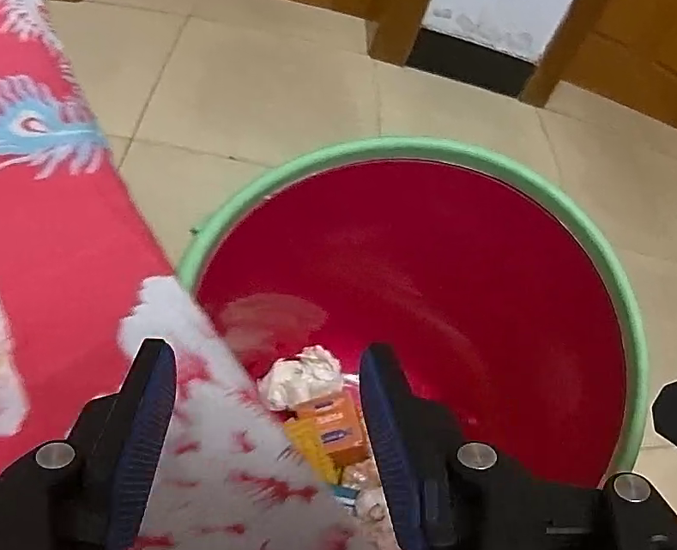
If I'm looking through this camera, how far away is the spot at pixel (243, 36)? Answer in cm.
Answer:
120.5 centimetres
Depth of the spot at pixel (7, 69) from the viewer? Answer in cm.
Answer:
21.8 centimetres
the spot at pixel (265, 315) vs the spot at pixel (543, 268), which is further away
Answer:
the spot at pixel (265, 315)
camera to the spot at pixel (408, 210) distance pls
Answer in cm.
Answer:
32.8 centimetres
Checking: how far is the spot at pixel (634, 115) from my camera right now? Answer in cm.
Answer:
160.1 centimetres
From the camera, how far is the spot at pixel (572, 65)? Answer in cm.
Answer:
147.9 centimetres
